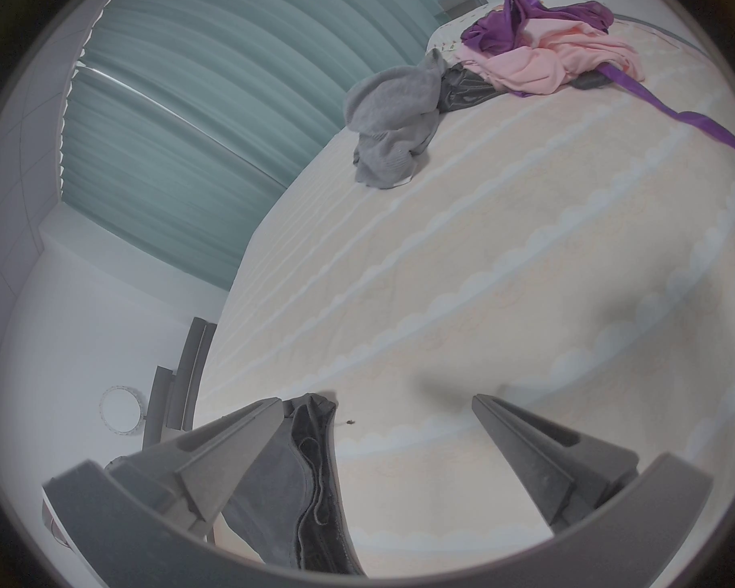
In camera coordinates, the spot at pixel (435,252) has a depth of 171 mm.
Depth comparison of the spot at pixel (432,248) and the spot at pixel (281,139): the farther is the spot at pixel (281,139).
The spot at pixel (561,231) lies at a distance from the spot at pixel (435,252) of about 97 mm.
